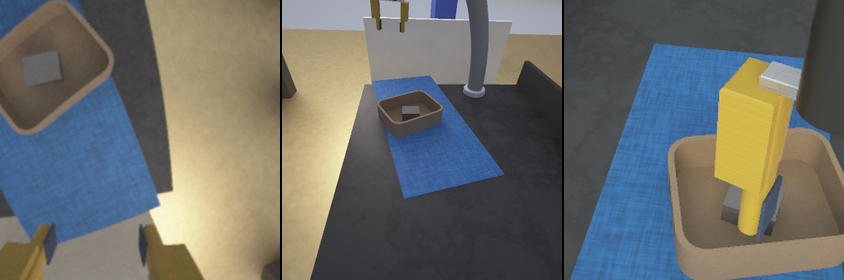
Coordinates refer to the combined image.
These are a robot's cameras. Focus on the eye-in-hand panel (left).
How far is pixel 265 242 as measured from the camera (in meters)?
1.599

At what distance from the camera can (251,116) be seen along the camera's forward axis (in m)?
1.380

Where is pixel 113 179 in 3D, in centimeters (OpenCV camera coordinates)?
(-4.7, 7.1, 40.2)

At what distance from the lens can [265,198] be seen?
59.45 inches

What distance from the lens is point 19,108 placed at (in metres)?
0.351

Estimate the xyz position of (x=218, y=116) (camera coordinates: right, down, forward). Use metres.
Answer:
(0.482, -0.148, 1.338)

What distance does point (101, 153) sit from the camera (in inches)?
15.39

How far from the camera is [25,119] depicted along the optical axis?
355 millimetres

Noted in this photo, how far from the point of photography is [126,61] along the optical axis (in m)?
0.375

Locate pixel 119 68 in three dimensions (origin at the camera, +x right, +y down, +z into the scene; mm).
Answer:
(-33, -124, 375)

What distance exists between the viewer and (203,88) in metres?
1.297

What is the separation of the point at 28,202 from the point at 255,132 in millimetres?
1441

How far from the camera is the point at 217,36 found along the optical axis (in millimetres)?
1261
